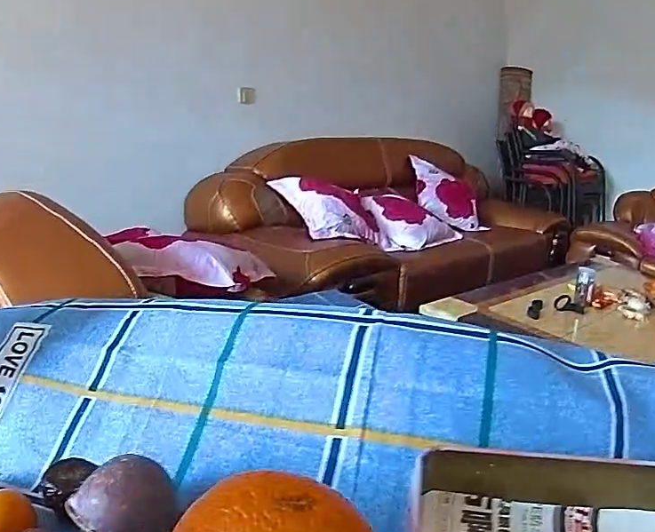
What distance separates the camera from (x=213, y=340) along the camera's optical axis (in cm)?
33.5

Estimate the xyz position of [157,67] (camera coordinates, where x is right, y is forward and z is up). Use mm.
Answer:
(-740, 2355, 962)

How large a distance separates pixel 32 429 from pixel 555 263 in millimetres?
3305

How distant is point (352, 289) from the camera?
201.2 centimetres

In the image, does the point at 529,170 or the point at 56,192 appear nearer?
the point at 56,192

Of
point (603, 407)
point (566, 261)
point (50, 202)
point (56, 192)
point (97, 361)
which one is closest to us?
point (603, 407)

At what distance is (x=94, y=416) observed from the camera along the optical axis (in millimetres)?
299

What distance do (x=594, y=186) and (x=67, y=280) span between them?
3705 millimetres

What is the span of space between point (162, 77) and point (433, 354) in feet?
7.92

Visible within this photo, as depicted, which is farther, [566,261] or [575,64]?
[575,64]

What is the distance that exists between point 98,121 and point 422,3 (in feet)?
7.90

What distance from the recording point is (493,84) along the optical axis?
164.56 inches

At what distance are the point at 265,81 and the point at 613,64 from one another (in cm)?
272.5

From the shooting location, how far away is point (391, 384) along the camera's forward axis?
301 mm

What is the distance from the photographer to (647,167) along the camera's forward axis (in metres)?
3.57

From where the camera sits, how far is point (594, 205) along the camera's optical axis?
3708mm

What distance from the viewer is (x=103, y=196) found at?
89.88 inches

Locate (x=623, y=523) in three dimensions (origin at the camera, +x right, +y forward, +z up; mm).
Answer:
(155, 225, -118)

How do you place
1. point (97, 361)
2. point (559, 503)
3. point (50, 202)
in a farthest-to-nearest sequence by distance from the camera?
point (50, 202), point (97, 361), point (559, 503)

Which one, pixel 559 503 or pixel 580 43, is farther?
pixel 580 43

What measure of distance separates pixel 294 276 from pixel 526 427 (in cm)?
165.6

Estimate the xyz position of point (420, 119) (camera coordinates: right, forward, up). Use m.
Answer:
(0.637, 3.612, 1.019)

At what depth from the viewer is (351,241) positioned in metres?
2.17
